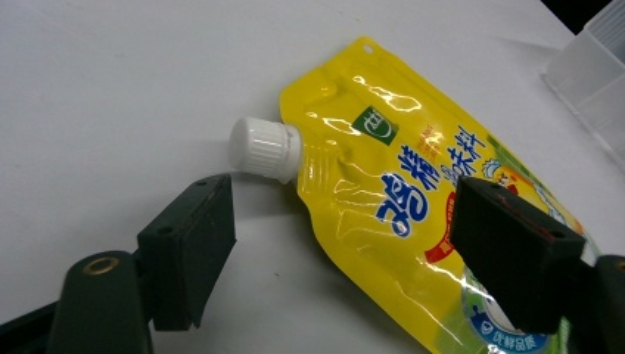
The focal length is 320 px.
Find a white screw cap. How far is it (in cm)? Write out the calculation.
Pixel: (258, 148)
Endpoints: (229, 138), (301, 158)
Span in pixels = √((301 − 229)² + (158 − 138)²) = 75 px
Actual span ≈ 3.0 cm
Depth = focal length × actual span / span in pixels = 320 × 3.0 / 75 = 12.8 cm
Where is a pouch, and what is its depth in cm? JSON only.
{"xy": [383, 183], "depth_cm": 13.2}
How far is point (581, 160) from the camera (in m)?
0.268
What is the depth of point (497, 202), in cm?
8.0
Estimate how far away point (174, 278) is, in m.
0.062
